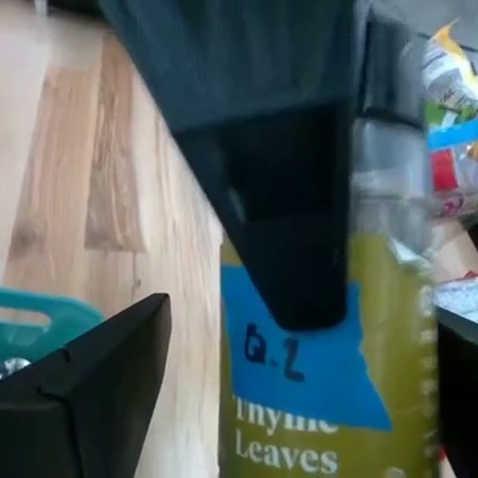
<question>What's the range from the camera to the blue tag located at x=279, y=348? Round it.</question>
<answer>about 7 centimetres</answer>
